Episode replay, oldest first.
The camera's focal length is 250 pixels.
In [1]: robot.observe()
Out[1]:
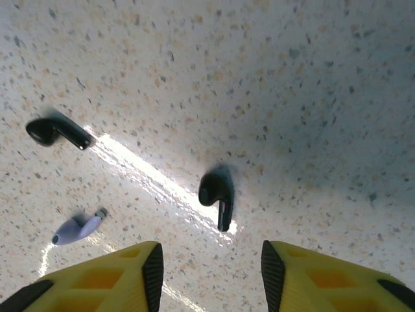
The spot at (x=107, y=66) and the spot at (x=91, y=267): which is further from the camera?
The spot at (x=107, y=66).
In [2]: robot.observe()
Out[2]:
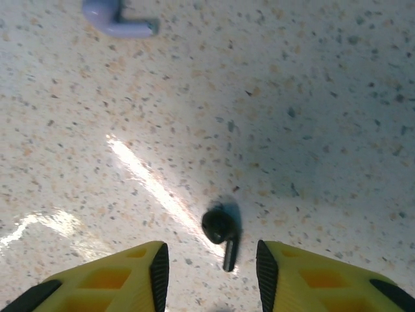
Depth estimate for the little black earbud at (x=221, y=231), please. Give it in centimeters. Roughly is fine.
12 centimetres.
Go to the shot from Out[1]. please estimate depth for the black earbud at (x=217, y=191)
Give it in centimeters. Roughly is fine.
12 centimetres.
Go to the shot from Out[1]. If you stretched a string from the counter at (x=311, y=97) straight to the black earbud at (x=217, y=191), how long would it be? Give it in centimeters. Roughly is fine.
6 centimetres.
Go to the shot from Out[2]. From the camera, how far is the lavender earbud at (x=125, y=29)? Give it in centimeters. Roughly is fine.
11 centimetres.
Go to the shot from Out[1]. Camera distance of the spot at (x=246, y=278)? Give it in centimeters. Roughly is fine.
14 centimetres.
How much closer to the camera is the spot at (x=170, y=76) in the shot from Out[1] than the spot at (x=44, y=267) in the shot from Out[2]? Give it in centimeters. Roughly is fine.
4 centimetres.
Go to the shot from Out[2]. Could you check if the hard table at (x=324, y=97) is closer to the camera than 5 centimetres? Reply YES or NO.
NO.
